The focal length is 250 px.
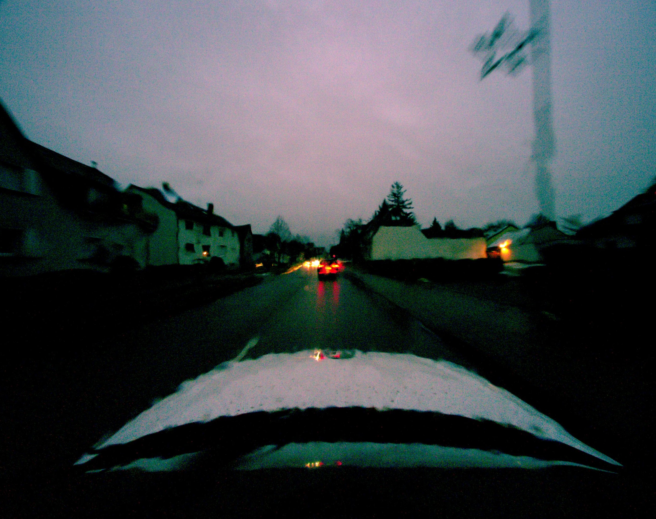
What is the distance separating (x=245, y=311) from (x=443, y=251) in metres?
40.4

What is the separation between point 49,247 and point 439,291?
18.6m

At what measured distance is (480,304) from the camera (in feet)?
23.4

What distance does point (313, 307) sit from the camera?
8143mm

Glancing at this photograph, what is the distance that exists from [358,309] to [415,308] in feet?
5.69

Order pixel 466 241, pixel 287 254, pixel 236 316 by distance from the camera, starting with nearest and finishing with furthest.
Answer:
1. pixel 236 316
2. pixel 466 241
3. pixel 287 254

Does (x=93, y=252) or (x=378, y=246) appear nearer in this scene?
(x=93, y=252)

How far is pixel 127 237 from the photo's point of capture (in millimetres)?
17498

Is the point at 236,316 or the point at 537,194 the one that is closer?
the point at 537,194

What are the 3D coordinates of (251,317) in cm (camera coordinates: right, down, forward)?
(-222, 160, 673)

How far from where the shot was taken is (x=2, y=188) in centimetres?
1044

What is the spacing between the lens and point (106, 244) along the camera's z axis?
16088 mm

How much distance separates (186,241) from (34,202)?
18831mm

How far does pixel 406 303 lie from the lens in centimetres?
816

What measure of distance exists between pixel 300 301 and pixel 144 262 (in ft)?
55.6

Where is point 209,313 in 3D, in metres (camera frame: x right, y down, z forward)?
(-3.80, 1.68, 7.56)

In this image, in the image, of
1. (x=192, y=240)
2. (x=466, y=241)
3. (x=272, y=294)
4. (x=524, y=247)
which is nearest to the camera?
(x=272, y=294)

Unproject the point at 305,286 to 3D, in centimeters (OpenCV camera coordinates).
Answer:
(-161, 162, 1429)

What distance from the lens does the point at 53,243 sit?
1237 centimetres

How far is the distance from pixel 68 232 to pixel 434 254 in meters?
42.5

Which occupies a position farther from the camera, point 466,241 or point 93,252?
point 466,241

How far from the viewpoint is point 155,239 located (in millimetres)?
28309

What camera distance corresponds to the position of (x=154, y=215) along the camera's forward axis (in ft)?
92.9
